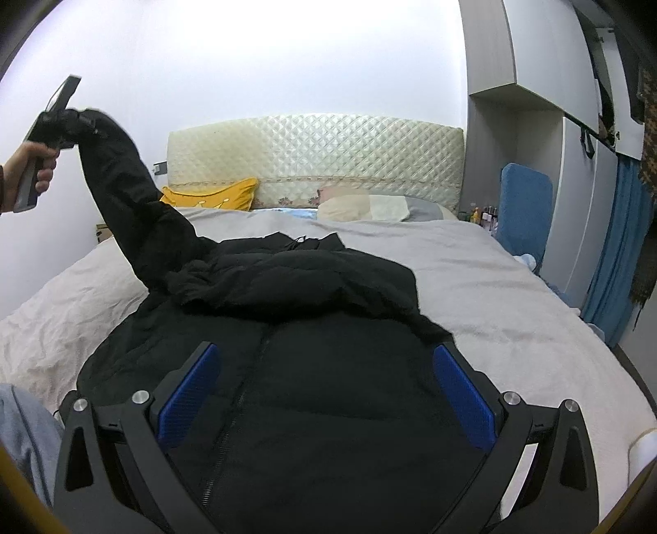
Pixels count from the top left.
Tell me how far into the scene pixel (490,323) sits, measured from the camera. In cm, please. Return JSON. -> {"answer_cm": 42.2}
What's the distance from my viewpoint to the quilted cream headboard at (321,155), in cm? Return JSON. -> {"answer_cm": 121.8}
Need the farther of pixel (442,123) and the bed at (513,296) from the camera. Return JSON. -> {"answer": "pixel (442,123)"}
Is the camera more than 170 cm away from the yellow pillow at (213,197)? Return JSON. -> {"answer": false}
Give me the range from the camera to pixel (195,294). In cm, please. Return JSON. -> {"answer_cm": 37.5}
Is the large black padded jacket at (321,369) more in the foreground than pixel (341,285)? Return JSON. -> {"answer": true}
